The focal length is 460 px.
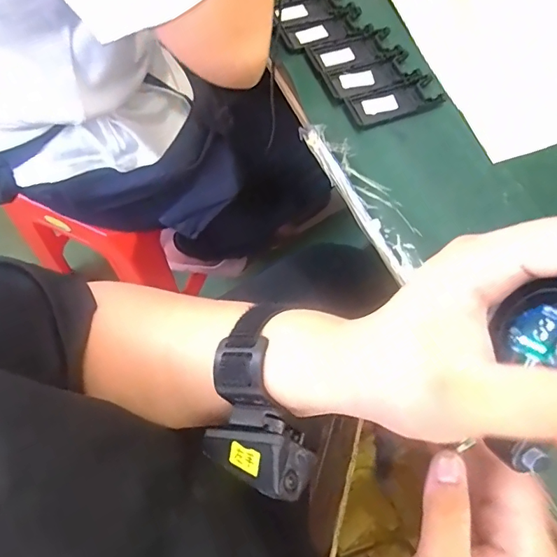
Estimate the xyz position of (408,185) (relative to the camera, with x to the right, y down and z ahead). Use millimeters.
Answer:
(127, -92, 454)

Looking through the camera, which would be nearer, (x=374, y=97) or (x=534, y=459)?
(x=534, y=459)

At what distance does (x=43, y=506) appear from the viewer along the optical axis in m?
0.217

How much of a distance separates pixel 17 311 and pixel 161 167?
35.8cm

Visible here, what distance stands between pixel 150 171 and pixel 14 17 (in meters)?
0.224

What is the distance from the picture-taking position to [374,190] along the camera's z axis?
45.3 centimetres

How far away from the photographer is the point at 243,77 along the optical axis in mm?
415

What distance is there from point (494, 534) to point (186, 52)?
1.314 feet

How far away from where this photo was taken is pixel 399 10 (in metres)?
0.543

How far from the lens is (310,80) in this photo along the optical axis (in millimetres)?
492

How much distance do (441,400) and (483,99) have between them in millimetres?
446

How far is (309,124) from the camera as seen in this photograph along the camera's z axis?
1.567 ft

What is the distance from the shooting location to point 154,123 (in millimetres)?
580

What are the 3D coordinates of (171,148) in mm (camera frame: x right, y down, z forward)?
(-139, -169, 603)

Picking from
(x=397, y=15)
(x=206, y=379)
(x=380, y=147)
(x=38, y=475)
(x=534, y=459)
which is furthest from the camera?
(x=397, y=15)

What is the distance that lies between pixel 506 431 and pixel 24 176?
580mm

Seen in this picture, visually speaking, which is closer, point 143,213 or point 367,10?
point 367,10

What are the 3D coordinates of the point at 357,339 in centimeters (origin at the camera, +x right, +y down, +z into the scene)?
(3.9, 3.0, 22.6)

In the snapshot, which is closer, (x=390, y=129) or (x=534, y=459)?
(x=534, y=459)

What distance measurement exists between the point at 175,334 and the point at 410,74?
1.262 feet

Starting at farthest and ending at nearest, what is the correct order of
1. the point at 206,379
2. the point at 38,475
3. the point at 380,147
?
the point at 380,147 > the point at 206,379 > the point at 38,475

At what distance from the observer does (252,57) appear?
400 mm

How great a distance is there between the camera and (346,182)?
44.9cm
